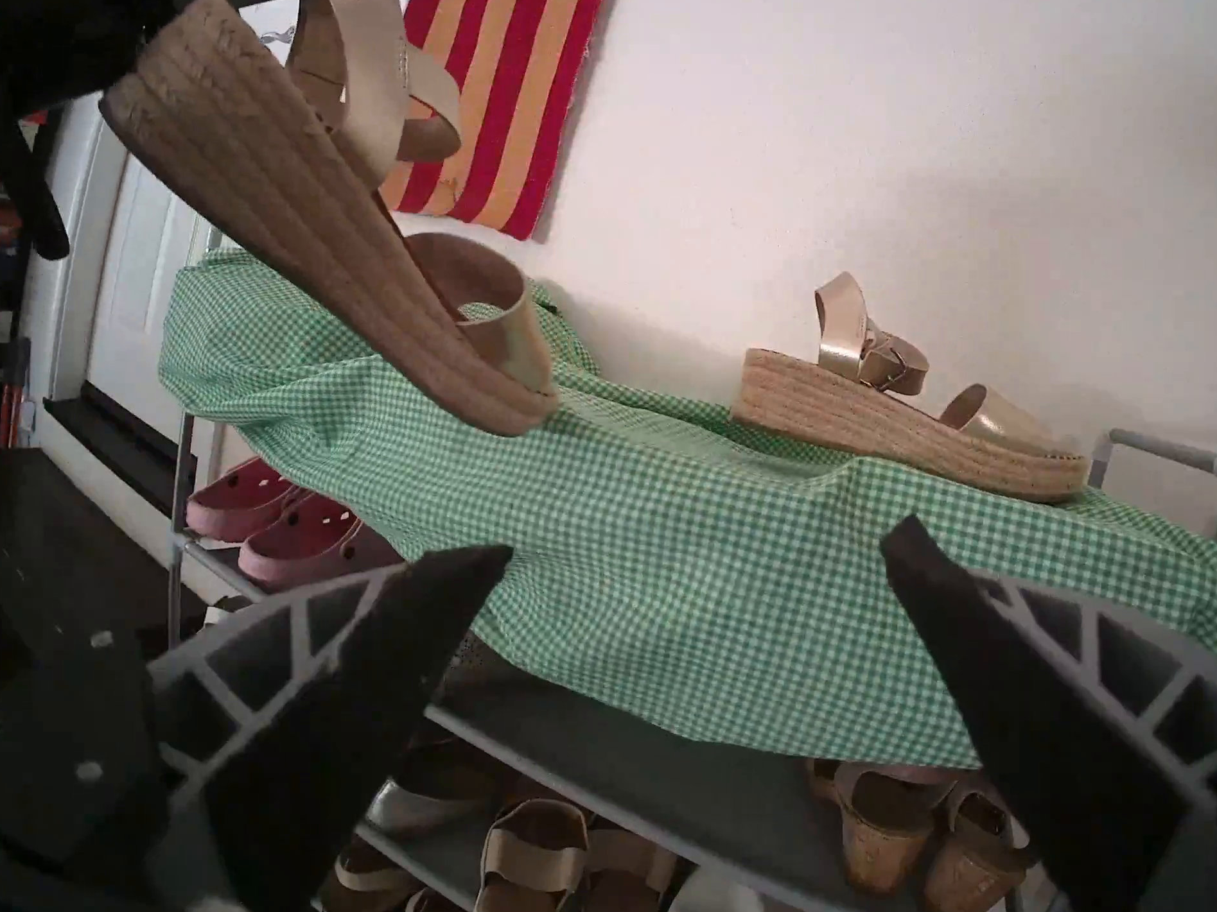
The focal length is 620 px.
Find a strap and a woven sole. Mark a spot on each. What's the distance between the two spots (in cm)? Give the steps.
Strap: at (869, 356), depth ≈ 40.8 cm
Woven sole: at (800, 400), depth ≈ 42.5 cm
Difference across the image ≈ 5.2 cm
Depth difference = 42.5 − 40.8 = 1.7 cm
Total distance = √(difference across the image² + depth difference²) = √(5.2² + 1.7²) = 5.5 cm
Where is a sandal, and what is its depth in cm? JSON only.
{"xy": [988, 445], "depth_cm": 39.8}
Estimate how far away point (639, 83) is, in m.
0.755
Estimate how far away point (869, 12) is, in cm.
65.9
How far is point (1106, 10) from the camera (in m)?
0.571
